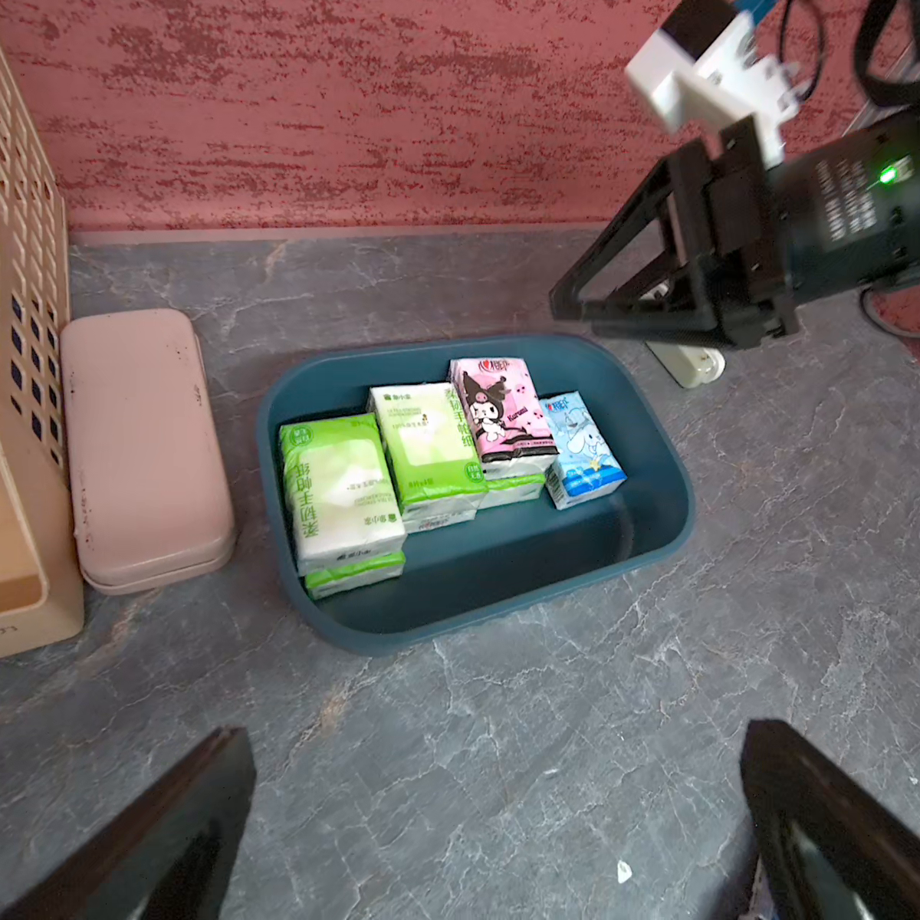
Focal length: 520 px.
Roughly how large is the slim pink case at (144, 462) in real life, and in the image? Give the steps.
Actual size ~ 16.3 cm
Opposite edges: (121, 312), (163, 584)
Apparent size = sqrt((163 - 121)**2 + (584 - 312)**2) = 275 px
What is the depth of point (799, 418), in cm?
50.1
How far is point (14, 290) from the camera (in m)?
0.26
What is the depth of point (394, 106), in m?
0.43
